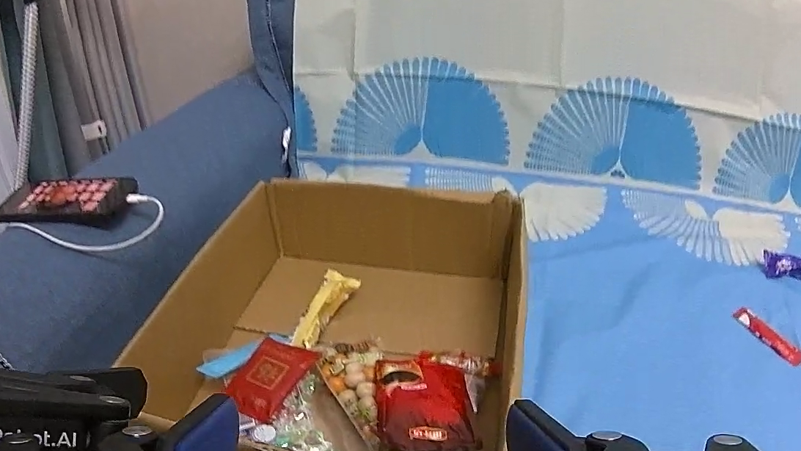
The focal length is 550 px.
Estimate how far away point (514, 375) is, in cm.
34.3
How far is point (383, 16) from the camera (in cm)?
75.2
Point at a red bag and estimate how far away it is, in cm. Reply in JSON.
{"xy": [425, 409], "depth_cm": 40.6}
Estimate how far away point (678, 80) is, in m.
0.670
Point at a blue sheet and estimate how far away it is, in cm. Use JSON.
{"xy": [634, 409], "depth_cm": 45.5}
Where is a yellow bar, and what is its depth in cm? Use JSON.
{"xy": [326, 302], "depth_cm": 53.3}
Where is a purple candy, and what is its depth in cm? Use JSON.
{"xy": [797, 268], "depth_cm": 55.8}
